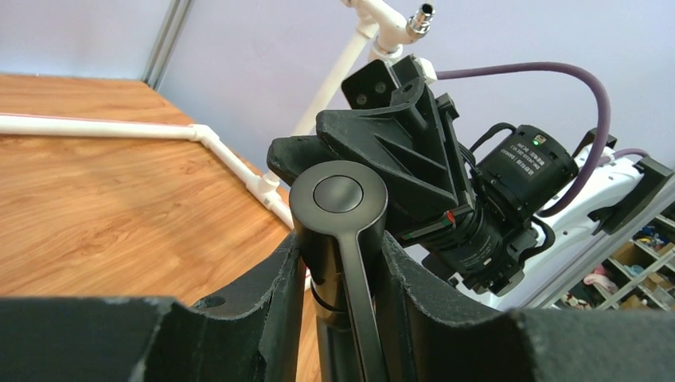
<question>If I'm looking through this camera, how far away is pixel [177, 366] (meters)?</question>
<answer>0.040</answer>
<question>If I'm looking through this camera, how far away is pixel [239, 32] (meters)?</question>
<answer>0.757</answer>
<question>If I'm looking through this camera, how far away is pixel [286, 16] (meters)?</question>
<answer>0.723</answer>
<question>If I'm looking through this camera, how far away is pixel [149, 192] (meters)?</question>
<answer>0.502</answer>
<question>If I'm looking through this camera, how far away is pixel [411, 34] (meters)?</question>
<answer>0.351</answer>
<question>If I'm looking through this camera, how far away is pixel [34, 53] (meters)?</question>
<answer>0.573</answer>
